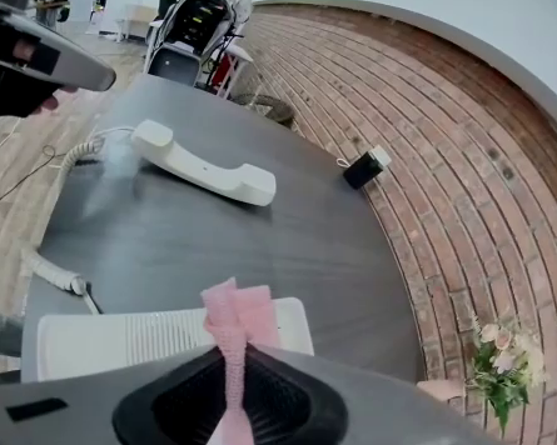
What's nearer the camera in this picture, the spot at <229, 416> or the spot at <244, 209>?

the spot at <229, 416>

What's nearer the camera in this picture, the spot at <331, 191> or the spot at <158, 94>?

the spot at <158, 94>

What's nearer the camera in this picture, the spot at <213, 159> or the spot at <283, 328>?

the spot at <283, 328>

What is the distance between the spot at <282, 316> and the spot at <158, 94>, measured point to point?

46.9 cm

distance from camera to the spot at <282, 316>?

13.9 cm

